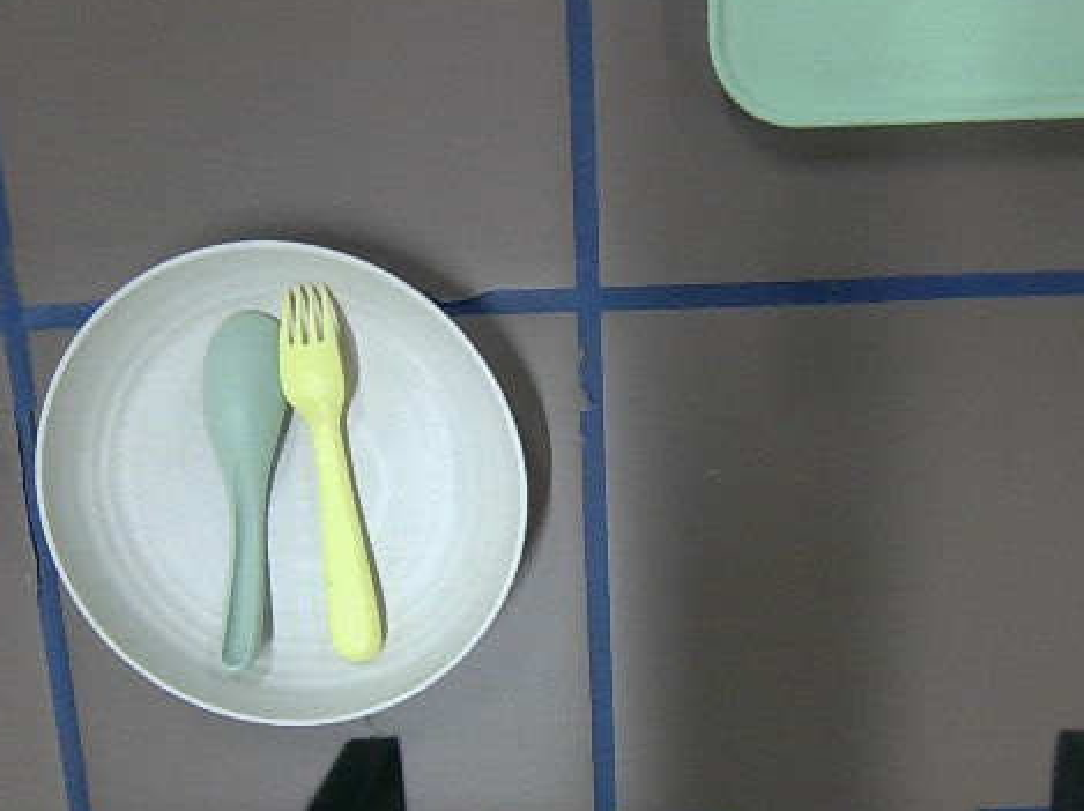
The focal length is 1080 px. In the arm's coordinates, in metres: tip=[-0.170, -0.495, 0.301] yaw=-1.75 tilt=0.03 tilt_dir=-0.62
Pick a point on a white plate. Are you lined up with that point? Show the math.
White plate: at (132, 504)
Spot straight below the gripper: (680, 465)
Gap right in the image ≈ -0.235 m
Gap up in the image ≈ -0.013 m
Image right, in the arm's axes = (cos(yaw), sin(yaw)) = (cos(-1.75), sin(-1.75)) = (-0.178, -0.984)
Image up, in the arm's axes = (-sin(yaw), cos(yaw)) = (0.984, -0.178)
Move = gap right * image right + gap up * image up = -0.235 * (-0.178, -0.984) + (-0.013) * (0.984, -0.178) = (0.029, 0.234) m
Target = tip + move = (-0.170, -0.495) + (0.029, 0.234) = (-0.141, -0.261) m
Distance to move = sqrt(0.029^2 + 0.234^2) = 0.236 m
Lined up (within 0.02 m)? 0.236 >= 0.02, so no
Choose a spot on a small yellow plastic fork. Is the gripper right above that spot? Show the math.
Small yellow plastic fork: at (313, 377)
Spot straight below the gripper: (680, 465)
Gap right in the image ≈ -0.149 m
Gap up in the image ≈ 0.041 m
Image right, in the arm's axes = (cos(yaw), sin(yaw)) = (cos(-1.75), sin(-1.75)) = (-0.178, -0.984)
Image up, in the arm's axes = (-sin(yaw), cos(yaw)) = (0.984, -0.178)
Move = gap right * image right + gap up * image up = -0.149 * (-0.178, -0.984) + 0.041 * (0.984, -0.178) = (0.067, 0.139) m
Target = tip + move = (-0.170, -0.495) + (0.067, 0.139) = (-0.103, -0.356) m
Distance to move = sqrt(0.067^2 + 0.139^2) = 0.154 m
Lined up (within 0.02 m)? 0.154 >= 0.02, so no
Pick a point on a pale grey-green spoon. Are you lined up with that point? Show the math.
Pale grey-green spoon: at (246, 405)
Spot straight below the gripper: (680, 465)
Gap right in the image ≈ -0.178 m
Gap up in the image ≈ 0.030 m
Image right, in the arm's axes = (cos(yaw), sin(yaw)) = (cos(-1.75), sin(-1.75)) = (-0.178, -0.984)
Image up, in the arm's axes = (-sin(yaw), cos(yaw)) = (0.984, -0.178)
Move = gap right * image right + gap up * image up = -0.178 * (-0.178, -0.984) + 0.030 * (0.984, -0.178) = (0.061, 0.170) m
Target = tip + move = (-0.170, -0.495) + (0.061, 0.170) = (-0.109, -0.325) m
Distance to move = sqrt(0.061^2 + 0.170^2) = 0.181 m
Lined up (within 0.02 m)? 0.181 >= 0.02, so no
